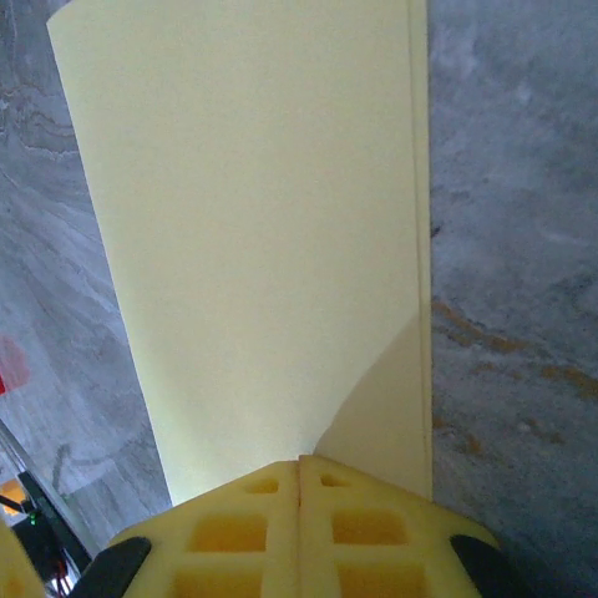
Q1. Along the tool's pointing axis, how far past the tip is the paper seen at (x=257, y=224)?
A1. It's 0.9 centimetres.

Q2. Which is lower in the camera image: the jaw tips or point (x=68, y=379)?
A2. The jaw tips are lower in the camera image.

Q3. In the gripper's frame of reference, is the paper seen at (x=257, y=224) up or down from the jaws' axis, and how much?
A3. Roughly 4.9 centimetres up.

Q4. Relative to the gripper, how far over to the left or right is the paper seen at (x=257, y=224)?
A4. Maybe 0.7 centimetres to the left.

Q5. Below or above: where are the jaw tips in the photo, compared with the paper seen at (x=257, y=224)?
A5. In the photo, the jaw tips are below the paper seen at (x=257, y=224).

